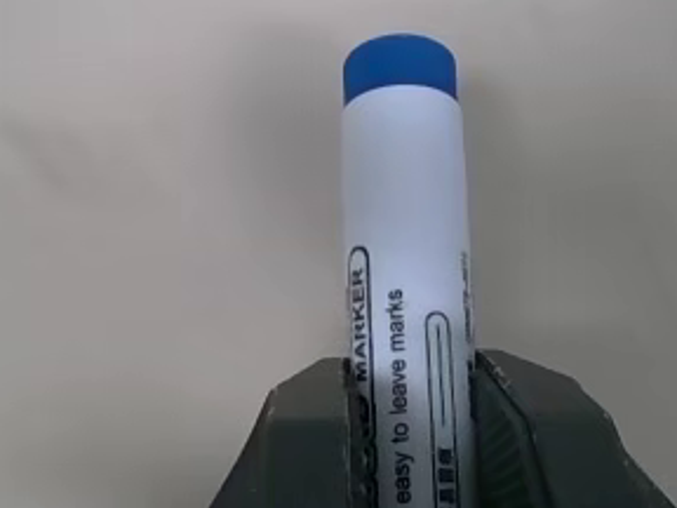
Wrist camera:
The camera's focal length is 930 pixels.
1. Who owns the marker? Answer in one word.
Unknown
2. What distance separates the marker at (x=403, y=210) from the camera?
Seen from the camera, the marker at (x=403, y=210) lies at a depth of 9.8 centimeters.
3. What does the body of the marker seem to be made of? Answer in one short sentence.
It seems to be made of plastic.
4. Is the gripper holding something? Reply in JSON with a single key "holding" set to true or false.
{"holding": true}
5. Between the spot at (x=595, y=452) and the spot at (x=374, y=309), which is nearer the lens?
In the comparison between the spot at (x=374, y=309) and the spot at (x=595, y=452), the closer to the camera is the spot at (x=595, y=452).
